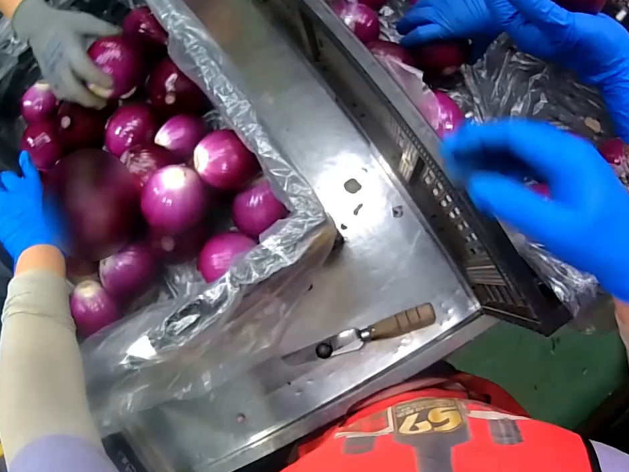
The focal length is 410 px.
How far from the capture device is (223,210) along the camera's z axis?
1.741ft

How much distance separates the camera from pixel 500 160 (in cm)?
21.6

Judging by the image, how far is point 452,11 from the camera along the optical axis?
40.6 centimetres

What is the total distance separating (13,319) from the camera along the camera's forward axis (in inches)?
11.74

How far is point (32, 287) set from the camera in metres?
0.332

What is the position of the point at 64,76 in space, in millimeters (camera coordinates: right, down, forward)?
(-322, -214, 431)

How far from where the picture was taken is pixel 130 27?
549 mm

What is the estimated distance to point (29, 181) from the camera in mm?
423

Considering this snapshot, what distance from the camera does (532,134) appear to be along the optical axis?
0.206 m

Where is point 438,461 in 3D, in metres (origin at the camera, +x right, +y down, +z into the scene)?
(0.078, 0.140, 0.222)

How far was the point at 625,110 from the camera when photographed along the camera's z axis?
0.719 feet

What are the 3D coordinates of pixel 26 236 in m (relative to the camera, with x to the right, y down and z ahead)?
(-0.341, -0.010, 0.400)
